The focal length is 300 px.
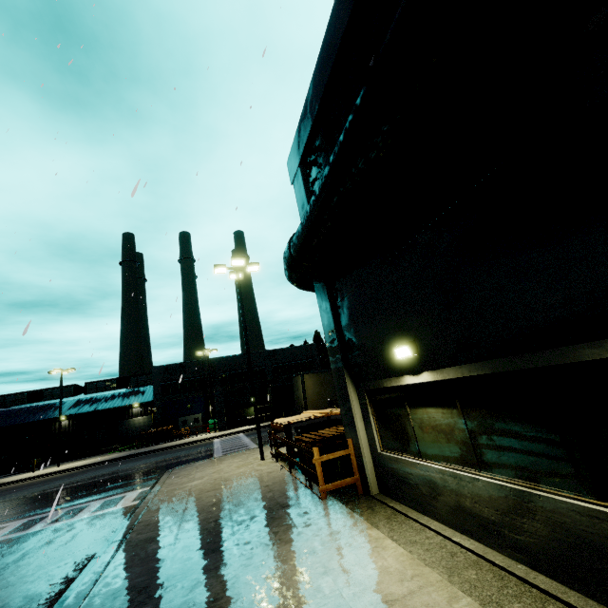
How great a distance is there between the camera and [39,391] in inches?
1863

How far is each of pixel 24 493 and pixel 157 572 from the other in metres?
22.4

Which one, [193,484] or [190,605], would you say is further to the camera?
[193,484]

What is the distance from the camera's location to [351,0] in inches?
247

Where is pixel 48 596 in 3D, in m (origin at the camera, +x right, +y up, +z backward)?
(-5.10, -5.84, -6.07)

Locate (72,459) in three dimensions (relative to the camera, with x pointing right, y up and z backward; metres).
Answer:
(-29.68, -19.93, -39.00)

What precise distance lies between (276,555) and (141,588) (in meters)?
2.33

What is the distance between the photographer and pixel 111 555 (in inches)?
264

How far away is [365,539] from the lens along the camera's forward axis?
5363 millimetres

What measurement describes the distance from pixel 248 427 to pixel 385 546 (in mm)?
31347

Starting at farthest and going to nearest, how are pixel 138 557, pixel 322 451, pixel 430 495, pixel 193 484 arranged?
pixel 193 484 → pixel 322 451 → pixel 138 557 → pixel 430 495

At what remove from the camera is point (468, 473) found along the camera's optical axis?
489 centimetres

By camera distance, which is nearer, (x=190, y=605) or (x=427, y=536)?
(x=190, y=605)

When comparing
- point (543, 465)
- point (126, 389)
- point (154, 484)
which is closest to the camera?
point (543, 465)

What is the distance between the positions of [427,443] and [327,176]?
5474 mm

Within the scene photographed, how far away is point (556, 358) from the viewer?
11.3 feet

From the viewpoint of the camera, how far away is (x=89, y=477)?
844 inches

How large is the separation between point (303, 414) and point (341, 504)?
6945 mm

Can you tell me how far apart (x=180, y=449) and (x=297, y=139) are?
28113mm

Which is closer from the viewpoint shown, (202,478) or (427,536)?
(427,536)

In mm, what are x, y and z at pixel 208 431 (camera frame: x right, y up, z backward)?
(-12533, -16773, -39906)

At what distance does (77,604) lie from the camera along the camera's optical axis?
16.4ft

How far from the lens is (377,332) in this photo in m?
6.98
